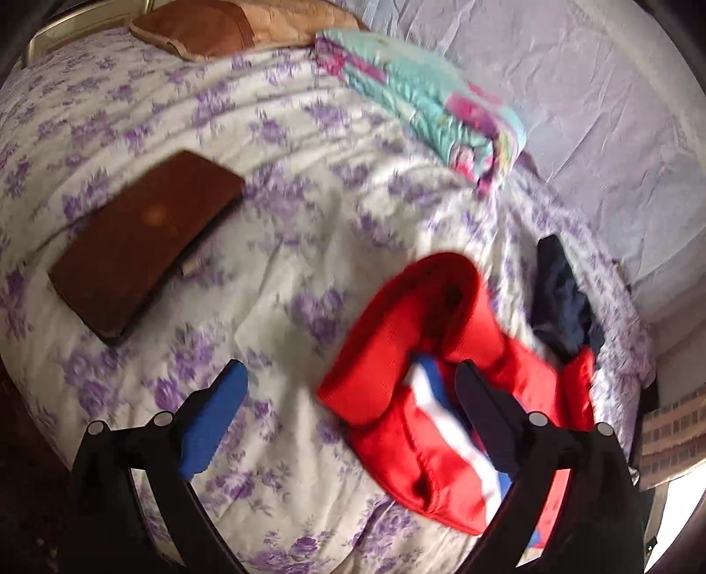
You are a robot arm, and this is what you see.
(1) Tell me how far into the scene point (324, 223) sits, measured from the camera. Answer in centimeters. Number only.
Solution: 22.3
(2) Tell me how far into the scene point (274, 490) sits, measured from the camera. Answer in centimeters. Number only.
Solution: 11.5
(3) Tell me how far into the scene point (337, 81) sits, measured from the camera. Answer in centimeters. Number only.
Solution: 36.9
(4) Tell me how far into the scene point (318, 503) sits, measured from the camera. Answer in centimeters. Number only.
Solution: 12.2
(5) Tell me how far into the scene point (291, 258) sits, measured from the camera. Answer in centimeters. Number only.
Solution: 19.4
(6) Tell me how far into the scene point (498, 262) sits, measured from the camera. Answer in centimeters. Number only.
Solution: 34.4
